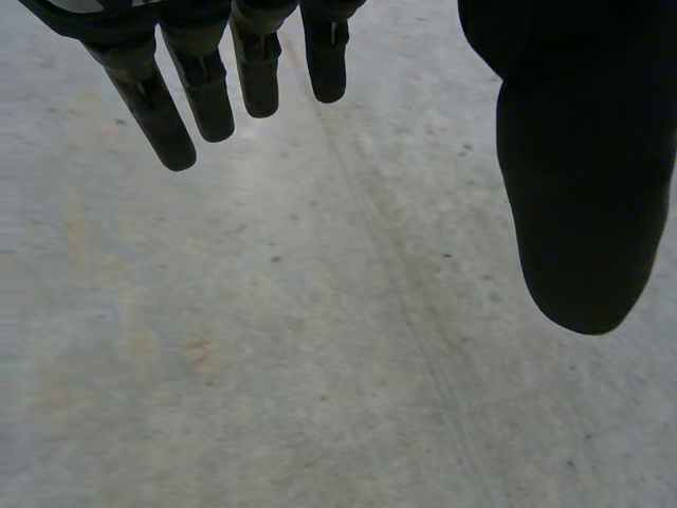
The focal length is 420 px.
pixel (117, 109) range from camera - 56 cm
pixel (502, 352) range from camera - 50 cm
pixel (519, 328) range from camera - 52 cm
